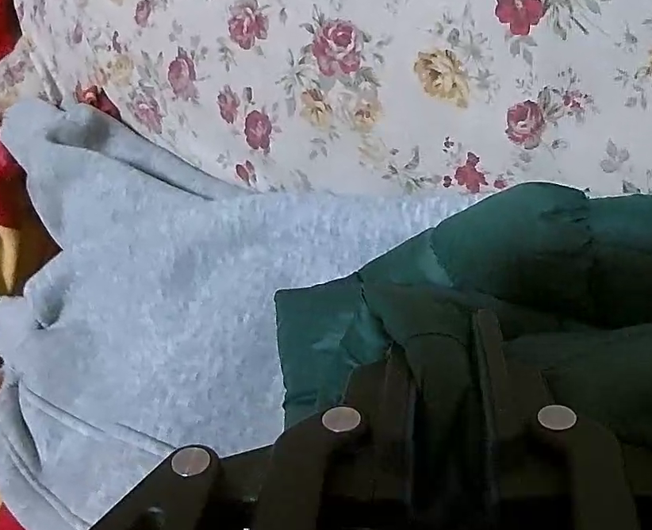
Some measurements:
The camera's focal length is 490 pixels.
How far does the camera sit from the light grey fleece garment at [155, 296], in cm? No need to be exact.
About 23 centimeters.
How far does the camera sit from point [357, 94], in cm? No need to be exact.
About 23 centimeters.
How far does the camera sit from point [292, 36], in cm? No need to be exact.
About 24 centimeters.
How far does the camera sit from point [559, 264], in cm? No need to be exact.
About 13 centimeters.
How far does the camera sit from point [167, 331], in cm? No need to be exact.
About 22 centimeters.
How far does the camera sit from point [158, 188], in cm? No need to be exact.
About 26 centimeters.
